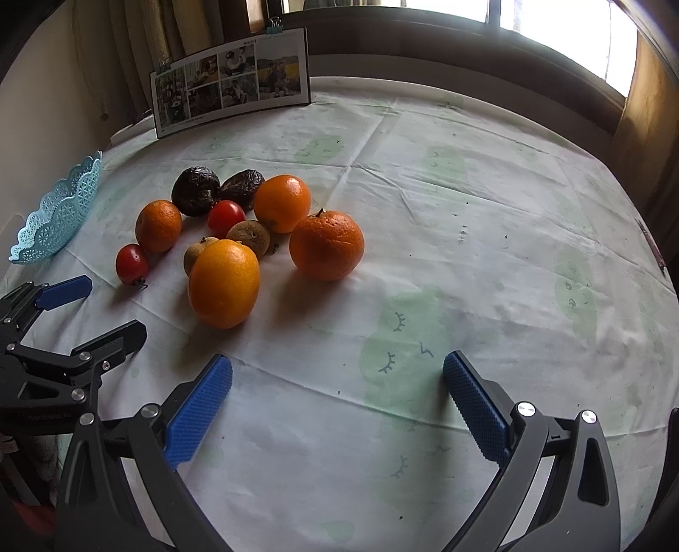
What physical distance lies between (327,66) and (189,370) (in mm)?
794

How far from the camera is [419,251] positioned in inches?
5.99

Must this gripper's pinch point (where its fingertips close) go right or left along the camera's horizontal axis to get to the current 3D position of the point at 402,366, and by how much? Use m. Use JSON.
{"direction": "right", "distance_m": 0.029}

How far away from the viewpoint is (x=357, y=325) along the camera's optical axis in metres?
0.13

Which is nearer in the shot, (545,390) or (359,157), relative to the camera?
(545,390)

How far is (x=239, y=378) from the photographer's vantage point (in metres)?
0.11

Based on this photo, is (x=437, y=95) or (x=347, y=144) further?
(x=437, y=95)

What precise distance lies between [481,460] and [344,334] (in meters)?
0.09

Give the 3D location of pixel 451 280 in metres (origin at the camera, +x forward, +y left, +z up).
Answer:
(0.139, -0.065, 0.000)

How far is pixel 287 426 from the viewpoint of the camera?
0.10m

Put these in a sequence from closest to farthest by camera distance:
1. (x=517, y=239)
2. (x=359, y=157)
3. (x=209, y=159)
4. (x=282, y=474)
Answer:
(x=282, y=474), (x=517, y=239), (x=359, y=157), (x=209, y=159)

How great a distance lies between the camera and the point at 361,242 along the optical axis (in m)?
0.13

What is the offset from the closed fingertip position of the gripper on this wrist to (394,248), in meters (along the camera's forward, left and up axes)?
(0.026, -0.033, 0.056)

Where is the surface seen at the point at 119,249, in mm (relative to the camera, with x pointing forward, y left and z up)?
(175, 198, 28)

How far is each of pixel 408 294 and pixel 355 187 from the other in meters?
0.10

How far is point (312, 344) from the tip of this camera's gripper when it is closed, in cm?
1.6

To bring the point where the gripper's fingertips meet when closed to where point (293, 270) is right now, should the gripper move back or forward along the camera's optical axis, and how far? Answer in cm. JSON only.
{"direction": "forward", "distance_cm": 2.0}

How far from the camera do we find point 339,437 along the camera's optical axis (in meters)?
0.10

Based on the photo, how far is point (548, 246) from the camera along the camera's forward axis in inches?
5.98

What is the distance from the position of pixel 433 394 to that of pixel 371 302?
0.06 meters

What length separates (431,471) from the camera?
0.08 metres

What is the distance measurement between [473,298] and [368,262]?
0.210 ft

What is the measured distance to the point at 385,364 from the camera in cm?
11.5

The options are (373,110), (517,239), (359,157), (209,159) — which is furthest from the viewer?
(373,110)

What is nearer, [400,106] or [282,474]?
[282,474]

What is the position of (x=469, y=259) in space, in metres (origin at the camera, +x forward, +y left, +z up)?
(0.147, -0.082, 0.013)

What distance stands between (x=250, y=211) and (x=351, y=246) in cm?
9.6
